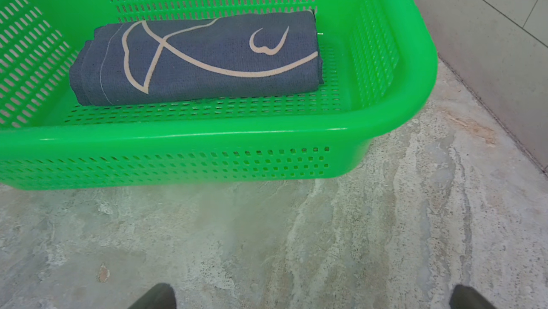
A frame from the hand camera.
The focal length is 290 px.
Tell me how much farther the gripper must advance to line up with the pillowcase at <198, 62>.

Around 0.210m.

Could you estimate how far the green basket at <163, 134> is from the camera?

Around 0.157m.

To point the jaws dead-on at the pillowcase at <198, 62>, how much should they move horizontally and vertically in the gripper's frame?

Left: 0.113m, up: 0.018m.

